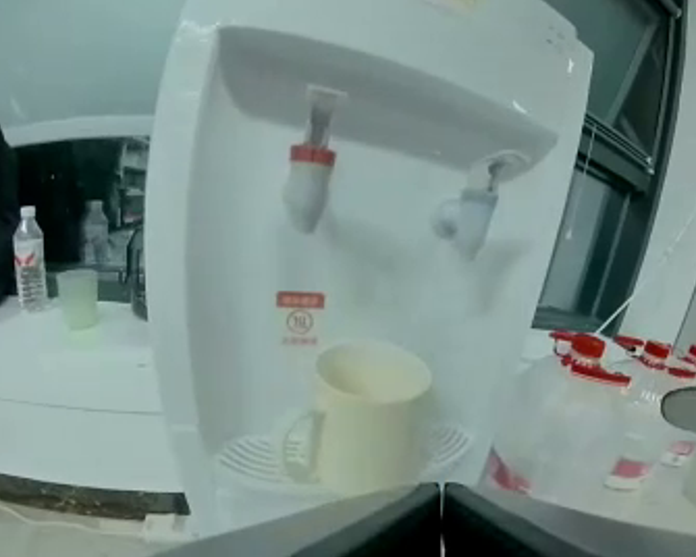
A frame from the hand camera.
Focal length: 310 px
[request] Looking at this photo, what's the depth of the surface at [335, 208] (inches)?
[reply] The depth is 8.9 inches.
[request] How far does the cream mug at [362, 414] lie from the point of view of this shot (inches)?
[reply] Somewhere near 6.7 inches.
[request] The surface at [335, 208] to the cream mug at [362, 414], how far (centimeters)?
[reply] 14.0 centimeters
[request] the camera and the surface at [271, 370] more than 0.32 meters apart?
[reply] nope
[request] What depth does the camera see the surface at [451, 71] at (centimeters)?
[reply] Somewhere near 18.1 centimeters.
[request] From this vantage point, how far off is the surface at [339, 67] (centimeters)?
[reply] The depth is 18.0 centimeters.
